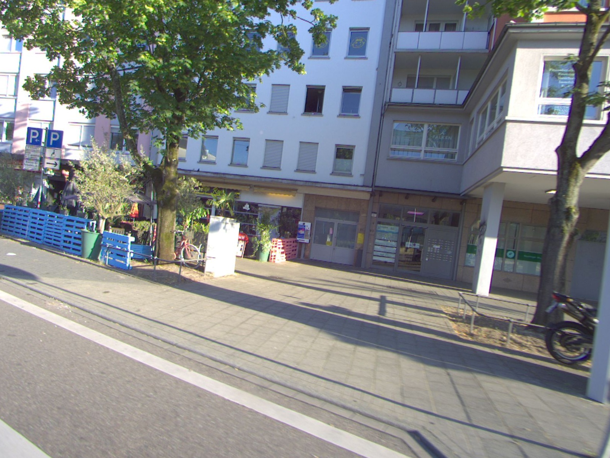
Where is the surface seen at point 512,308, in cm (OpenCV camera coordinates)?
(636, 237, 1186)

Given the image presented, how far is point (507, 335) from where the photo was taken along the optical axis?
25.1 ft

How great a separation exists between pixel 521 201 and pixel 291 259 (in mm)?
10869

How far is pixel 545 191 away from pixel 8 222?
19798 millimetres

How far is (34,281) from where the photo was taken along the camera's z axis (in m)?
7.01

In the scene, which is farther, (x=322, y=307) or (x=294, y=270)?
(x=294, y=270)

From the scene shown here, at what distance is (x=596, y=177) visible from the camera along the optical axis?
11.4 metres

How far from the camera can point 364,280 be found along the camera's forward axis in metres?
14.5

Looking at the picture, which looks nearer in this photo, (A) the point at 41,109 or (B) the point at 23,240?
(B) the point at 23,240

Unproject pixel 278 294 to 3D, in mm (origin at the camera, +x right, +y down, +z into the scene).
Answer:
(-643, 1499, 8829)

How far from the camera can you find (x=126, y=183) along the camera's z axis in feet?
32.5

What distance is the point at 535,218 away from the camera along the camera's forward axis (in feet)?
58.6

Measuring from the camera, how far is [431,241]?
61.9 ft

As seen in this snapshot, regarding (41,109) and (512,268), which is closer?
(512,268)

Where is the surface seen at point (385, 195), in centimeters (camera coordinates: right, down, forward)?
(408, -160, 1940)

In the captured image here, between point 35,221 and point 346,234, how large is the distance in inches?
542

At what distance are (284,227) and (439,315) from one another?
1204cm

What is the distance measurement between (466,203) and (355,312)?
501 inches

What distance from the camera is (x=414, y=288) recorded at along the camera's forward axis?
14.0m

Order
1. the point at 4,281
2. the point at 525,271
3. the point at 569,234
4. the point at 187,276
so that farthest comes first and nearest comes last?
the point at 525,271
the point at 187,276
the point at 569,234
the point at 4,281

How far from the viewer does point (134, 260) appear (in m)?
10.6

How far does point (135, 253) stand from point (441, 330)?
8381 mm

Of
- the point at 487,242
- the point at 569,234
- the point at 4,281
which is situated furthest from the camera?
the point at 487,242
